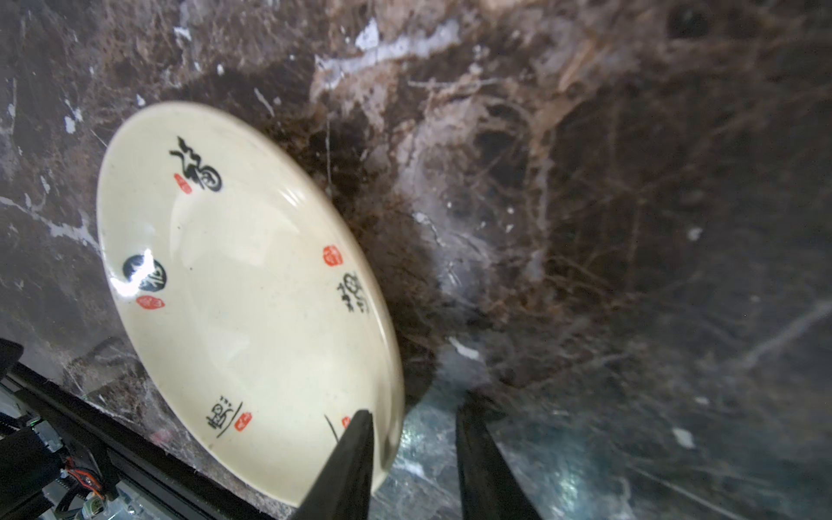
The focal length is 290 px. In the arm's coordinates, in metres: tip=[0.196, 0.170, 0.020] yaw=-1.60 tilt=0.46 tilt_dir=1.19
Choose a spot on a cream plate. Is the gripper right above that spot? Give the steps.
Cream plate: pixel (247, 295)
Where the gripper would land: (413, 424)
Error right in the picture ≈ -0.079 m
Error up in the picture ≈ 0.026 m
Picture right, in the arm's axes = (cos(yaw), sin(yaw)) = (cos(-1.60), sin(-1.60)) = (-0.029, -1.000)
Picture up, in the arm's axes = (-sin(yaw), cos(yaw)) = (1.000, -0.029)
Move = error right · picture right + error up · picture up = -0.079 · (-0.029, -1.000) + 0.026 · (1.000, -0.029) = (0.028, 0.078) m
New position = tip + move = (0.196, 0.170) + (0.028, 0.078) = (0.224, 0.248) m
Length of the move = √(0.028² + 0.078²) = 0.083 m
Lined up (within 0.02 m)? 0.083 ≥ 0.02, so no
